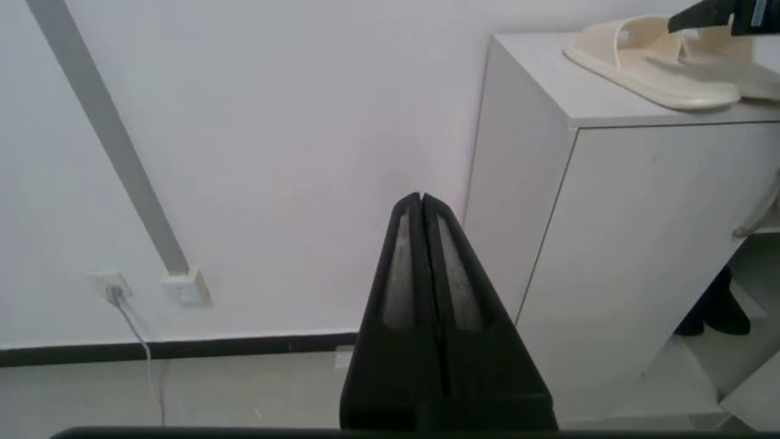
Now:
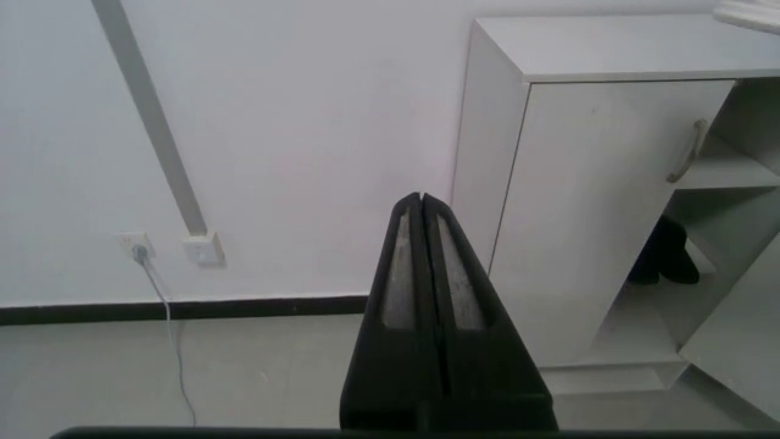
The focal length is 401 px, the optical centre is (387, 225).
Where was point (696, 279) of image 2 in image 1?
[747, 330]
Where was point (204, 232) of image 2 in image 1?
[185, 271]
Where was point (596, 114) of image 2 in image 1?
[657, 162]
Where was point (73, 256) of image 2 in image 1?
[40, 297]
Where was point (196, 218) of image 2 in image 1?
[176, 257]
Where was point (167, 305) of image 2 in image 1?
[146, 345]
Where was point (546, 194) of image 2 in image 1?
[586, 253]
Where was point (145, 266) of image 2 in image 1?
[121, 306]
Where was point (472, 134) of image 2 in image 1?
[489, 169]
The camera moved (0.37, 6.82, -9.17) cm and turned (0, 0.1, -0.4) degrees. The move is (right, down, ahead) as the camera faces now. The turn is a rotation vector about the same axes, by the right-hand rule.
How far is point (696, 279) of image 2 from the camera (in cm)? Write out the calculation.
Match in image 1: (747, 330)
Lens distortion: small
Without the rotation = (747, 330) rotated by (0, -0.1, 0.4) degrees = (745, 332)
Disparity in y = 332 - 279 = 53 px
Pixels from centre = 332 - 225 = 107 px
Depth = (focal length × move down - pixels from centre × move ahead) / disparity = (401 × 6.82 - 107 × (-9.17)) / 53 = (2734.82 - (-981.19)) / 53 = 3716.01 / 53 = 70.1 cm
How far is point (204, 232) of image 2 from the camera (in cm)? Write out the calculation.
Match in image 1: (185, 271)
Lens distortion: small
Without the rotation = (185, 271) rotated by (0, -0.1, 0.4) degrees = (184, 270)
Disparity in y = 270 - 232 = 38 px
Pixels from centre = 270 - 225 = 45 px
Depth = (focal length × move down - pixels from centre × move ahead) / disparity = (401 × 6.82 - 45 × (-9.17)) / 38 = (2734.82 - (-412.65)) / 38 = 3147.47 / 38 = 82.8 cm
